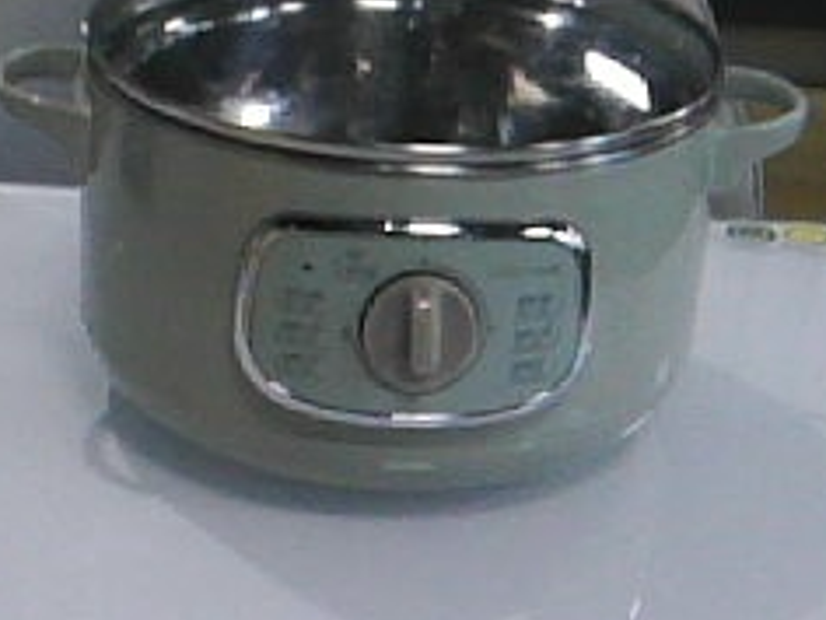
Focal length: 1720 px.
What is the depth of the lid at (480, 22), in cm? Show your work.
Physical span ≈ 23.2 cm
Edge pixels: (89, 22), (701, 22)
Apparent span = 701 − 89 = 612 px
Distance = focal length × physical span ÷ apparent span = 1720 × 23.2 ÷ 612 = 65.2 cm
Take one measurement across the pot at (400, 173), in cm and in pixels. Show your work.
Physical span ≈ 25.3 cm
Edge pixels: (84, 26), (682, 363)
Apparent span = √((682 − 84)² + (363 − 26)²) = 686 px
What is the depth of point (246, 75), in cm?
63.1
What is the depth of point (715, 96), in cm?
60.8
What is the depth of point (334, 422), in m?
0.593
